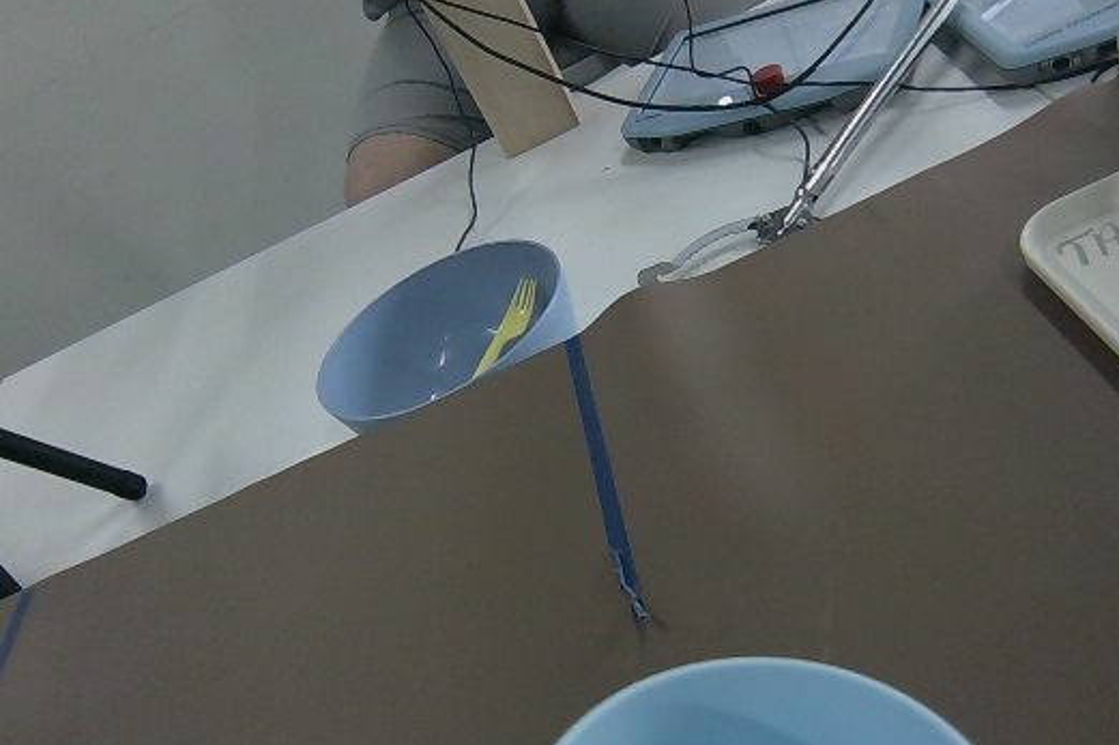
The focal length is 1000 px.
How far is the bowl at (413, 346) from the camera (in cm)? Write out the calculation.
Real span ≈ 19.3 cm
Edges: (330, 411), (543, 247)
Span in pixels = sqrt((543 - 330)^2 + (411 - 247)^2) = 269 px
Depth = focal length * real span / span in pixels = 1000 * 19.3 / 269 = 71.7 cm
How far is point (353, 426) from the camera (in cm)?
66.1
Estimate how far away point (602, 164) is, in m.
1.025
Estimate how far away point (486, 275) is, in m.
0.776
